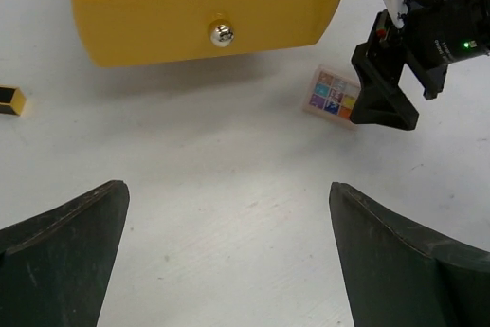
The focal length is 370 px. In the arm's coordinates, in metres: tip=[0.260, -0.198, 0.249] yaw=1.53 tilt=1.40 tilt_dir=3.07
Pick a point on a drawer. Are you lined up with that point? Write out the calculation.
Drawer: at (132, 22)
Going straight down, the gripper lands at: (194, 284)
Error right in the picture ~ -0.068 m
Error up in the picture ~ 0.163 m
Picture right, in the arm's axes = (cos(yaw), sin(yaw)) = (cos(1.53), sin(1.53)) = (0.041, 0.999)
Picture up, in the arm's axes = (-sin(yaw), cos(yaw)) = (-0.999, 0.041)
Move = error right * picture right + error up * picture up = -0.068 * (0.041, 0.999) + 0.163 * (-0.999, 0.041) = (-0.166, -0.061) m
Target = tip + move = (0.260, -0.198) + (-0.166, -0.061) = (0.094, -0.259) m
Distance to move = sqrt((-0.166)**2 + (-0.061)**2) = 0.177 m
Lined up (within 0.02 m)? 0.177 >= 0.02, so no
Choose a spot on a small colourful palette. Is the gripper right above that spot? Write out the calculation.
Small colourful palette: at (333, 95)
Going straight down, the gripper lands at: (194, 284)
Error right in the picture ~ 0.157 m
Error up in the picture ~ 0.231 m
Picture right, in the arm's axes = (cos(yaw), sin(yaw)) = (cos(1.53), sin(1.53)) = (0.041, 0.999)
Picture up, in the arm's axes = (-sin(yaw), cos(yaw)) = (-0.999, 0.041)
Move = error right * picture right + error up * picture up = 0.157 * (0.041, 0.999) + 0.231 * (-0.999, 0.041) = (-0.224, 0.166) m
Target = tip + move = (0.260, -0.198) + (-0.224, 0.166) = (0.036, -0.032) m
Distance to move = sqrt((-0.224)**2 + 0.166**2) = 0.279 m
Lined up (within 0.02 m)? 0.279 >= 0.02, so no
